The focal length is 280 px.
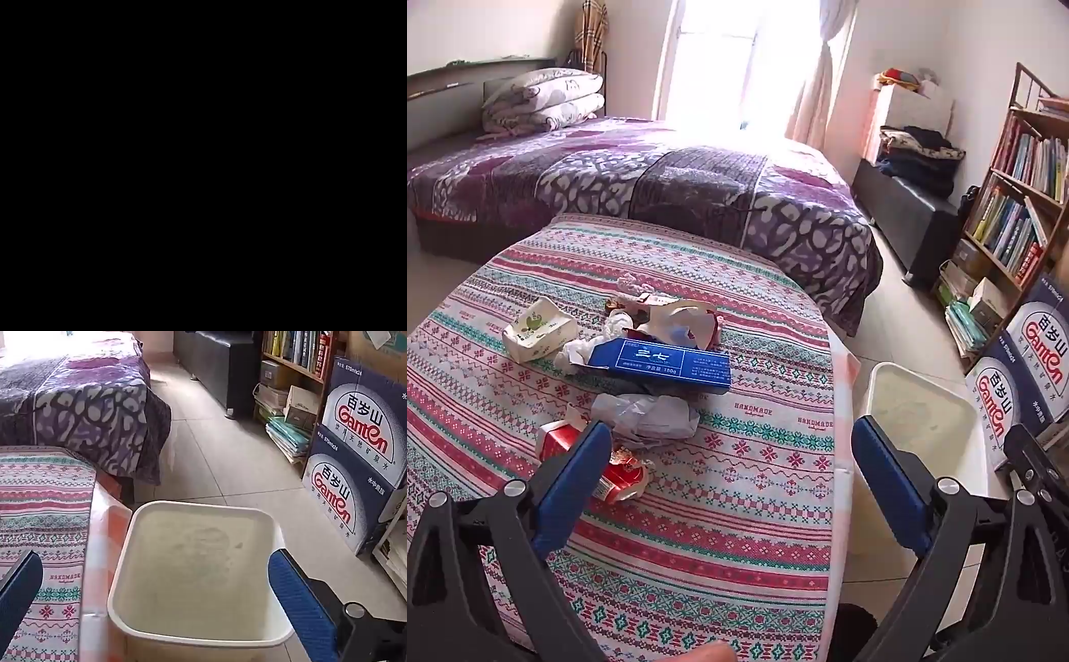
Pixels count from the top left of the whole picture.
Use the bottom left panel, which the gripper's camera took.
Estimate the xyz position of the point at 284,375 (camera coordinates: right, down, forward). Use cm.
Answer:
(36.7, -50.8, 108.1)

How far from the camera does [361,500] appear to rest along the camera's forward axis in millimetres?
689

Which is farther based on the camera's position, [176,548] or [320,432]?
[320,432]

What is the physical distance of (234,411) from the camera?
1.341m

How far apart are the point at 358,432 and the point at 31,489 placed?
80.2cm

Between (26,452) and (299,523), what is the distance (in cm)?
76.7

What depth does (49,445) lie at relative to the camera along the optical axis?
577 mm

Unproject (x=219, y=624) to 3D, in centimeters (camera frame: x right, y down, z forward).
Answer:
(4.0, 24.9, 50.3)

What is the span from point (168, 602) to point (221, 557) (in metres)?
0.143

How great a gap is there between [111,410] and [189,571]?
0.393 metres

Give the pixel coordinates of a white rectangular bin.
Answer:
(198, 637)

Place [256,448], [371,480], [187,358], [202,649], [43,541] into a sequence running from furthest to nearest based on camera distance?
[187,358] > [256,448] > [371,480] > [43,541] > [202,649]

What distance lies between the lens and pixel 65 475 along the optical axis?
0.469 meters

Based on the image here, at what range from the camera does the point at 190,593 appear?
21.17 inches

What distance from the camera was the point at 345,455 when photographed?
0.740m

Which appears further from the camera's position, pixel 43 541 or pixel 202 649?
pixel 43 541

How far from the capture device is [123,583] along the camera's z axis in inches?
12.83

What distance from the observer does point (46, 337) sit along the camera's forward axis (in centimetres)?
204.0
